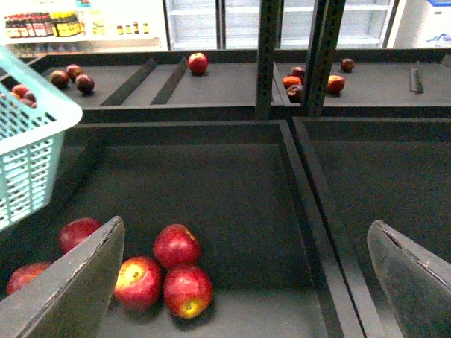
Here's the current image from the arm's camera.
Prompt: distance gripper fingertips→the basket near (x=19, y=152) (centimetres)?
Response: 40.1

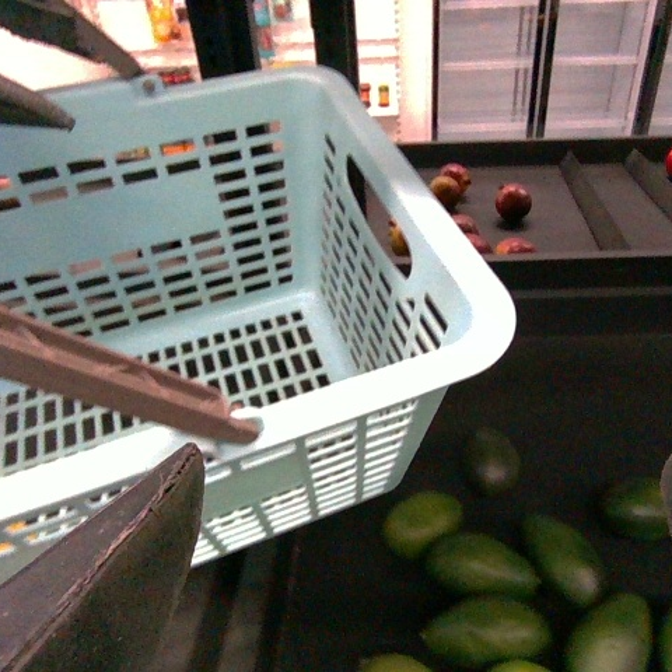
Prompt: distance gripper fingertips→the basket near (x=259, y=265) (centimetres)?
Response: 40.6

